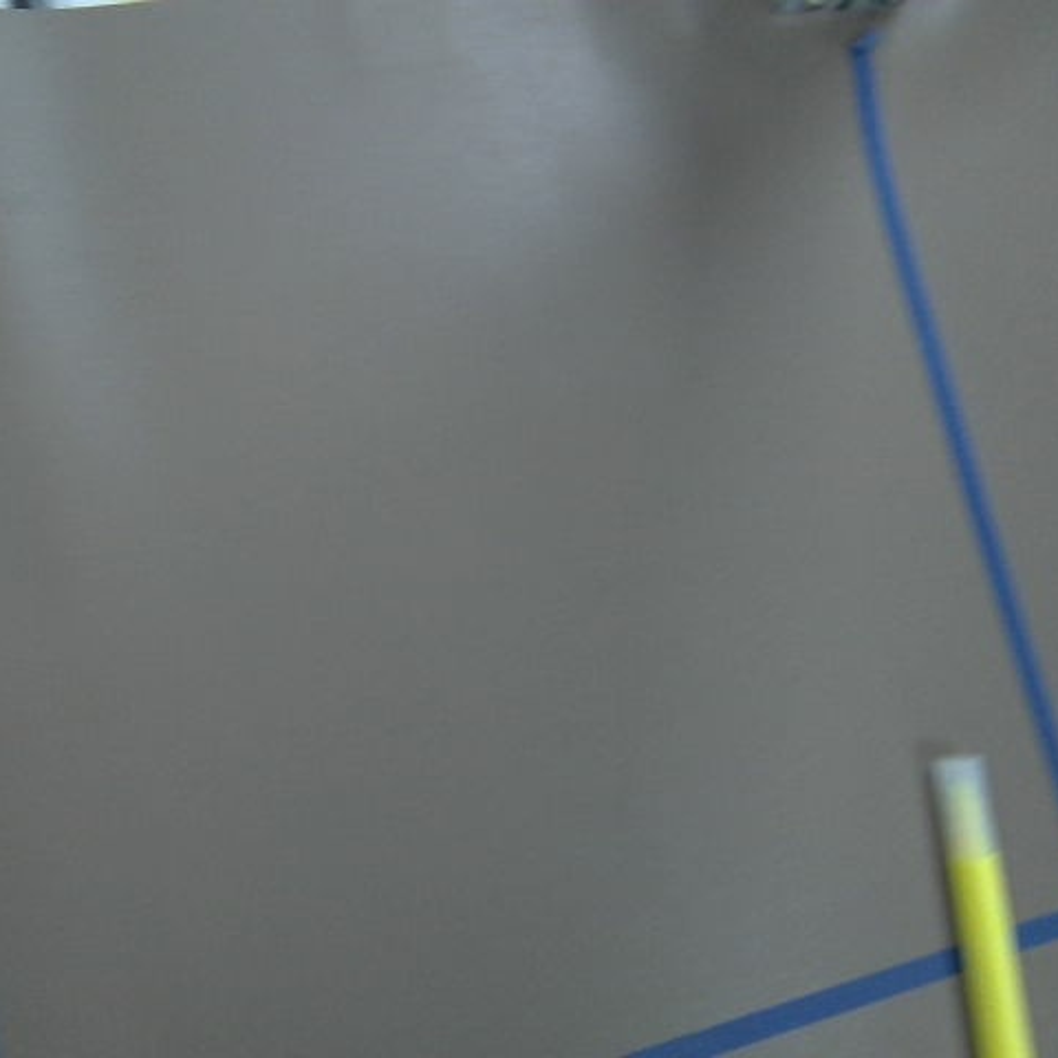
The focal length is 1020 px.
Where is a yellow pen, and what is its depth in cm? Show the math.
Position in the image: (992, 979)
Edges: (952, 913), (1008, 904)
Size in the image = sqrt((1008 - 952)^2 + (913 - 904)^2) = 57 px
Physical size: about 2.1 cm
Distance from the camera = focal length * physical size / size in the image = 1020 * 2.1 / 57 = 37.6 cm
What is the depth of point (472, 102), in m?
0.38
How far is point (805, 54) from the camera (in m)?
0.41
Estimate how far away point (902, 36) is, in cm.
42.1
